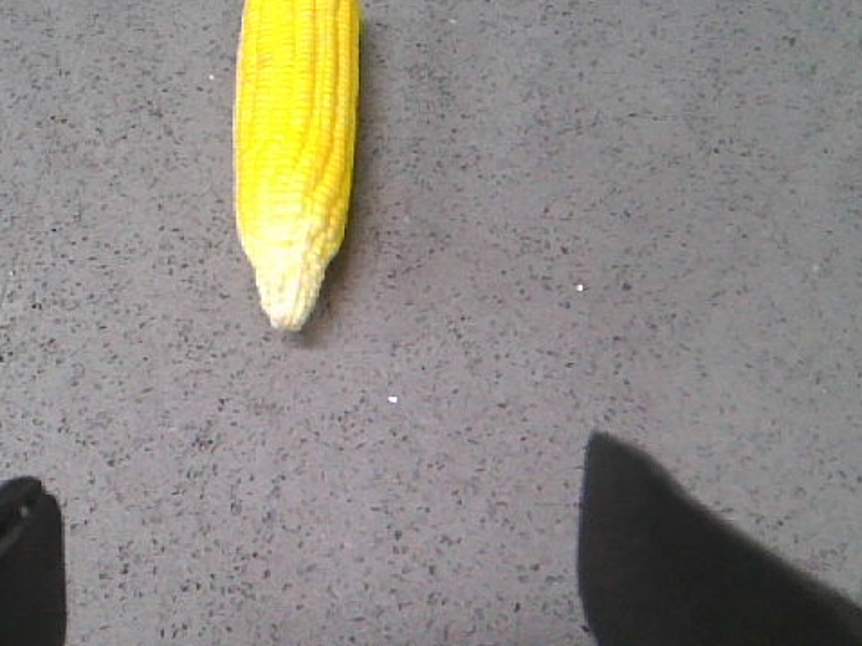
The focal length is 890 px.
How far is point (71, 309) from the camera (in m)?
0.337
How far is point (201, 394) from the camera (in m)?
0.315
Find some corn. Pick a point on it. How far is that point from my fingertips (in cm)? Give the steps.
Where the fingertips would meet: pixel (332, 535), depth ≈ 11.7 cm
Corn: pixel (298, 69), depth ≈ 34.6 cm
Ahead = object depth - fingertip depth = 34.6 - 11.7 = 22.9 cm
Right of the fingertips ≈ -0.7 cm
Down from the fingertips ≈ -11.8 cm
Straight-line distance = √(ahead² + right² + down²) = √(22.9² + (-0.7)² + (-11.8)²) = 25.8 cm
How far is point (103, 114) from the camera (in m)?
0.398
